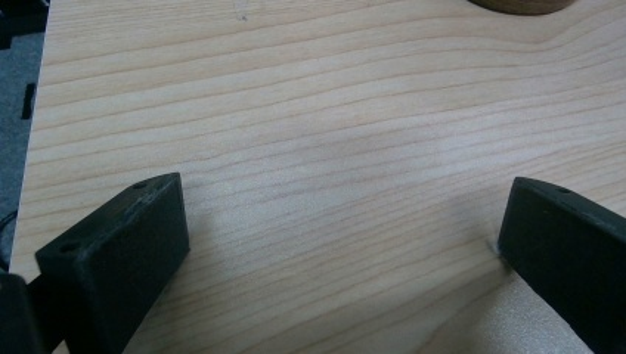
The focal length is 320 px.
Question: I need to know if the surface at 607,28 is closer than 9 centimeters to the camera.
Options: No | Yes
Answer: No

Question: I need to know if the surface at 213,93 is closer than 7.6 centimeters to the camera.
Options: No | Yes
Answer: No

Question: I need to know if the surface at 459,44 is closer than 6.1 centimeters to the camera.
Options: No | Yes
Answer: No

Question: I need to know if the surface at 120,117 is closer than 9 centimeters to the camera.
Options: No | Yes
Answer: No

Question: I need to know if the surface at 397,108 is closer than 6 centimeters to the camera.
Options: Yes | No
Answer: No

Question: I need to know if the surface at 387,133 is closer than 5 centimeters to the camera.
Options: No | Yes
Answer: No

